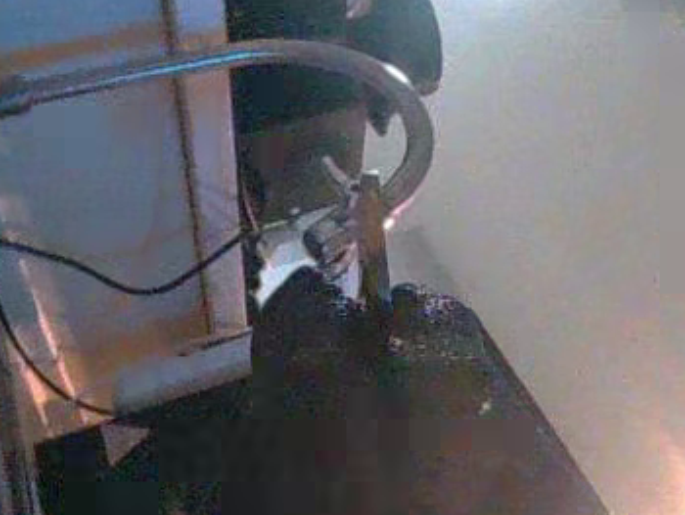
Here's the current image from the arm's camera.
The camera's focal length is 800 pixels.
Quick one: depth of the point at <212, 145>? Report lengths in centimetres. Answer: 62.7 centimetres
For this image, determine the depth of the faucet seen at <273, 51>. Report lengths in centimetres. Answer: 49.2 centimetres
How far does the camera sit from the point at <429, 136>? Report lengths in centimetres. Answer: 45.2 centimetres
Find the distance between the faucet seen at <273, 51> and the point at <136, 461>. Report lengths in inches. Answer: 13.4 inches
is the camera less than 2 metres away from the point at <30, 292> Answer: yes
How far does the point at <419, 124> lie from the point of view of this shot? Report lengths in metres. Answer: 0.452 metres
